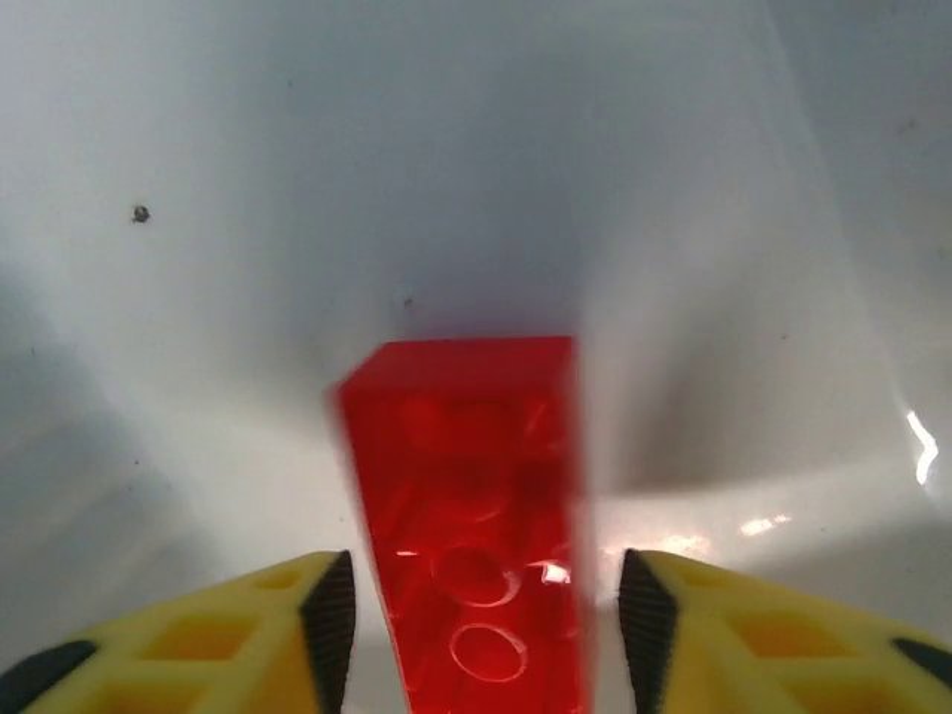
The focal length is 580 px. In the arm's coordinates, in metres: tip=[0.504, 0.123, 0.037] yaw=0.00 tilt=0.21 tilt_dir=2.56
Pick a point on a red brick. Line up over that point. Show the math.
Red brick: pixel (470, 491)
Where the gripper would land: (486, 579)
Offset right in the picture ≈ -0.001 m
Offset up in the picture ≈ 0.022 m
Picture right, in the arm's axes = (cos(yaw), sin(yaw)) = (cos(0.00), sin(0.00)) = (1.000, 0.000)
Picture up, in the arm's axes = (-sin(yaw), cos(yaw)) = (0.000, 1.000)
Move = offset right × picture right + offset up × picture up = -0.001 × (1.000, 0.000) + 0.022 × (0.000, 1.000) = (-0.001, 0.022) m
Goal = tip + move = (0.504, 0.123) + (-0.001, 0.022) = (0.503, 0.145) m
Length of the move = √((-0.001)² + 0.022²) = 0.022 m
Lined up to begin with (within 0.02 m)? 0.022 ≥ 0.02, so no
